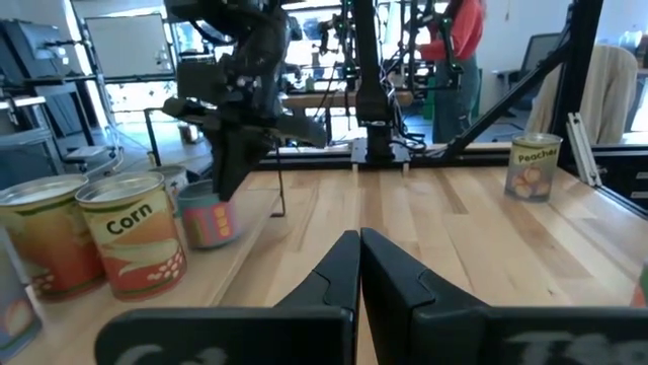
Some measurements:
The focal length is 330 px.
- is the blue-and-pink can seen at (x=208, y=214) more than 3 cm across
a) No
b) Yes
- b) Yes
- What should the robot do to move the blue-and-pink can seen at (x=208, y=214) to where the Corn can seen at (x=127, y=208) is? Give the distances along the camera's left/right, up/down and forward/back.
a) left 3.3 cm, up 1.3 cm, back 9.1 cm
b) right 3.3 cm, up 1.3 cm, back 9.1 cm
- a) left 3.3 cm, up 1.3 cm, back 9.1 cm
